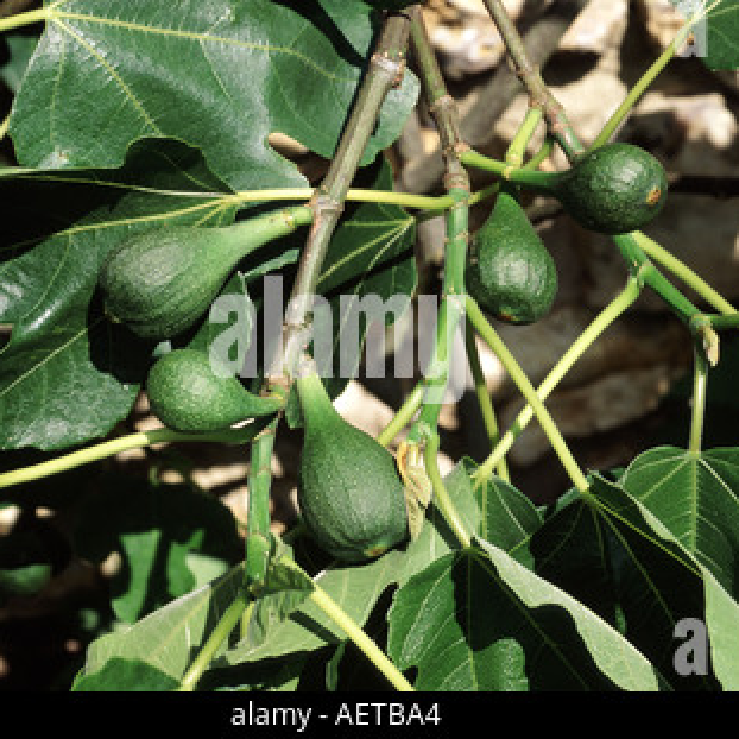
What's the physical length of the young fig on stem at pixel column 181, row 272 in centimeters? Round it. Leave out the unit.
6
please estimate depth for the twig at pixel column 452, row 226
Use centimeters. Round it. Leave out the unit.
47
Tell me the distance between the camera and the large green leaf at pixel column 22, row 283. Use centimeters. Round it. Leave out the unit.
48
